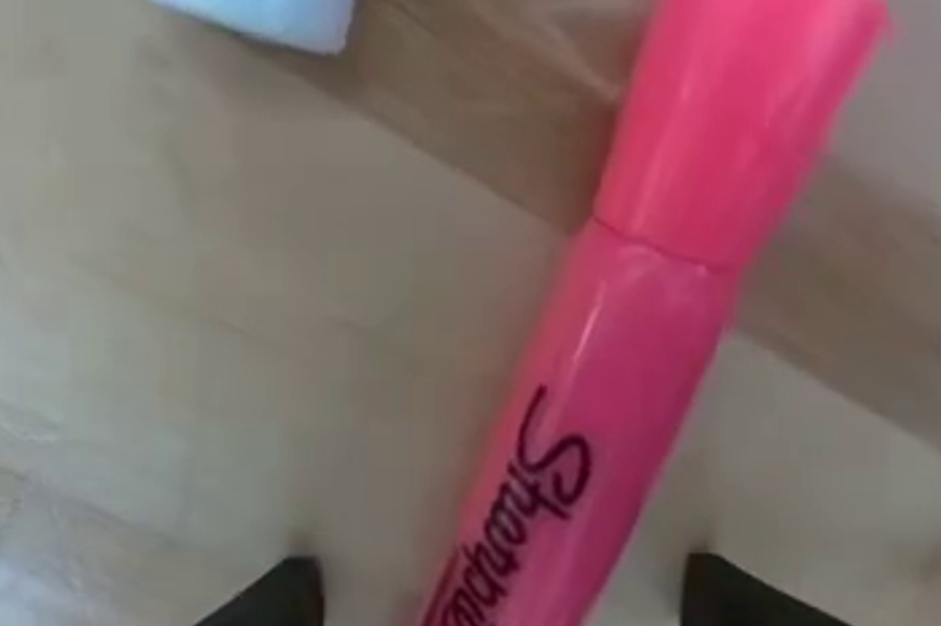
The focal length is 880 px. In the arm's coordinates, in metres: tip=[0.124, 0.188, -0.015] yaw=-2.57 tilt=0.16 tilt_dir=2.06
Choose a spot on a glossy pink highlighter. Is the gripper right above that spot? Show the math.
Glossy pink highlighter: at (589, 462)
Spot straight below the gripper: (500, 589)
Gap right in the picture ≈ 0.006 m
Gap up in the picture ≈ 0.027 m
Picture right, in the arm's axes = (cos(yaw), sin(yaw)) = (cos(-2.57), sin(-2.57)) = (-0.841, -0.541)
Picture up, in the arm's axes = (-sin(yaw), cos(yaw)) = (0.541, -0.841)
Move = gap right × picture right + gap up × picture up = 0.006 × (-0.841, -0.541) + 0.027 × (0.541, -0.841) = (0.010, -0.026) m
Goal = tip + move = (0.124, 0.188) + (0.010, -0.026) = (0.134, 0.162) m
Length of the move = √(0.010² + (-0.026)²) = 0.028 m
Lined up (within 0.02 m)? 0.028 ≥ 0.02, so no
